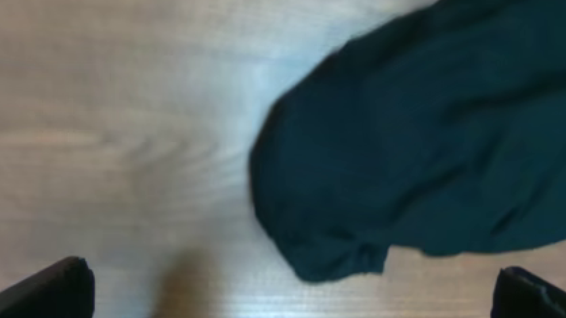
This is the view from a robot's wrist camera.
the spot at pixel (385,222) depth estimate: 42.2cm
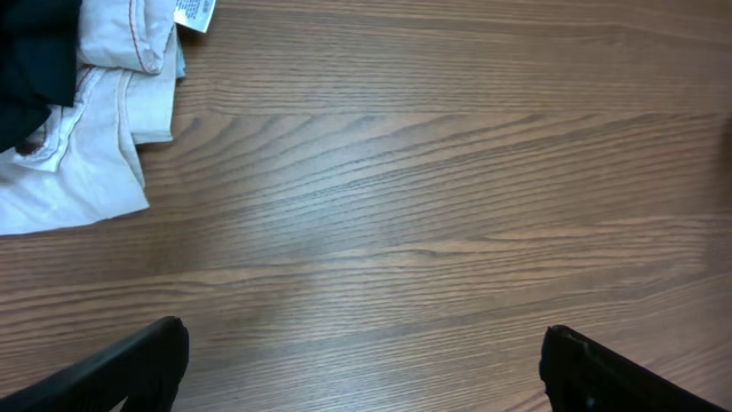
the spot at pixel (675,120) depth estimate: 44.3cm
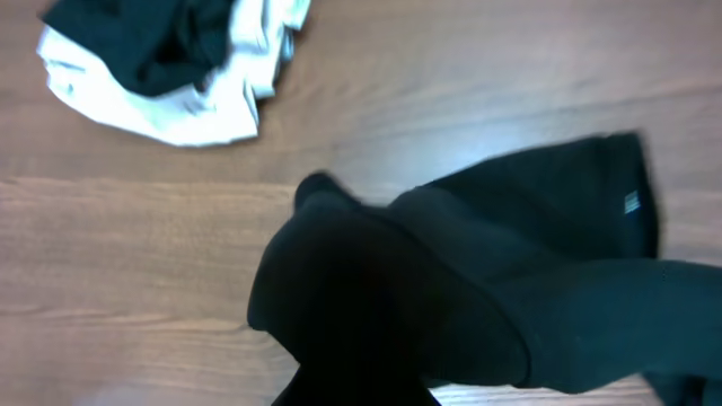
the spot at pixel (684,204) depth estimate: 37.1cm
